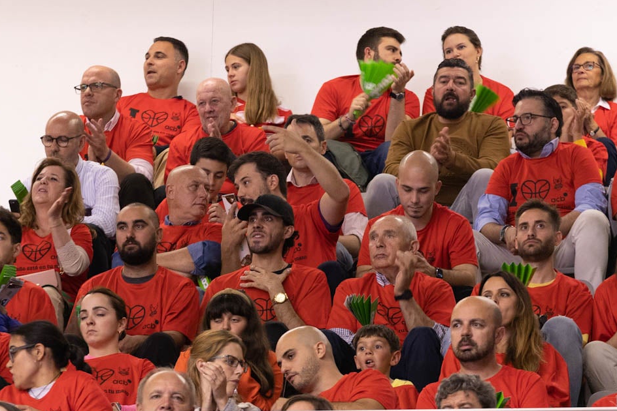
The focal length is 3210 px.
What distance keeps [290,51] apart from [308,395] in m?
8.03

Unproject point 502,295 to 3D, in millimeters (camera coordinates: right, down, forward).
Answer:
(671, 312, 11078)

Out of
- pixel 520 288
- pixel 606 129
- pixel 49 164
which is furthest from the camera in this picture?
pixel 606 129

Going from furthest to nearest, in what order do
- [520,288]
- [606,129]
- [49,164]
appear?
[606,129], [49,164], [520,288]

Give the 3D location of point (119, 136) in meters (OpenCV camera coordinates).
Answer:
(-0.95, -0.35, 16.05)

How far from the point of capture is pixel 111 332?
38.0 ft

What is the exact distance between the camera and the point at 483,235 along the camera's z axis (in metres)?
13.4

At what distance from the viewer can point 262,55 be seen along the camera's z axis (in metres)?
16.9

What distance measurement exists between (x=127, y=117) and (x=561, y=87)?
2556 millimetres

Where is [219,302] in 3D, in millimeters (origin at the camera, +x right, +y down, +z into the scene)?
(-316, 344, 11381)

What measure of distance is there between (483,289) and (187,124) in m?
5.40

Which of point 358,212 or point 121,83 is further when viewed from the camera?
point 121,83

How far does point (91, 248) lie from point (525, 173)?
189 cm

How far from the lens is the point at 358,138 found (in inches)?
625

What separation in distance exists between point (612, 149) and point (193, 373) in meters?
4.57

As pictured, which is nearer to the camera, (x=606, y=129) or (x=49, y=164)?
(x=49, y=164)

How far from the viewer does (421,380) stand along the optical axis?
11.3 metres

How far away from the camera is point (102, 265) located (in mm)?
13443

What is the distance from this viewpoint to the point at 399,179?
1319cm

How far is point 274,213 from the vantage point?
1255 centimetres

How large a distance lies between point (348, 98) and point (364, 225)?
3193mm

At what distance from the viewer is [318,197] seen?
13.9 m

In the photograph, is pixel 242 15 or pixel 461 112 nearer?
pixel 461 112
